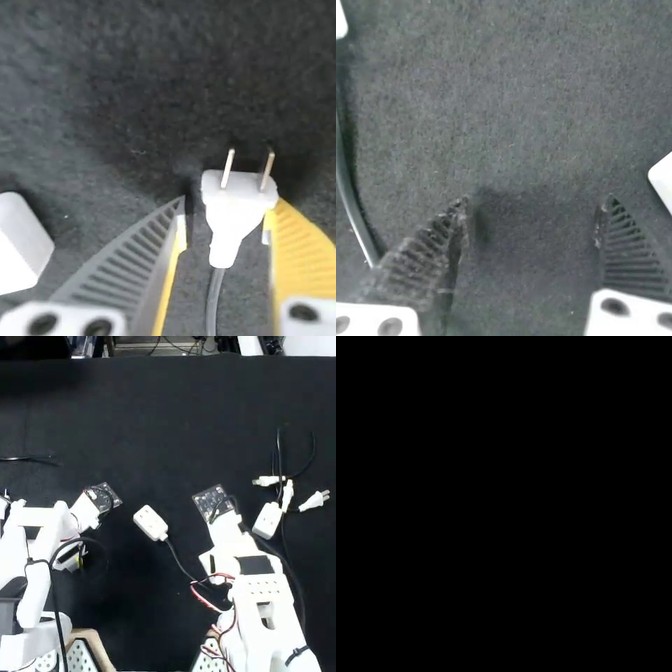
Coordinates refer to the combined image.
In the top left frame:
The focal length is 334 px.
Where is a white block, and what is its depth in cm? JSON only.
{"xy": [5, 247], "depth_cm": 12.6}
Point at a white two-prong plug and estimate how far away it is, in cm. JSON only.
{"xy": [237, 203], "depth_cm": 11.7}
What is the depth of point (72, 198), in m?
0.14
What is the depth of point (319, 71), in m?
0.11
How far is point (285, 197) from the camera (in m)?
0.14
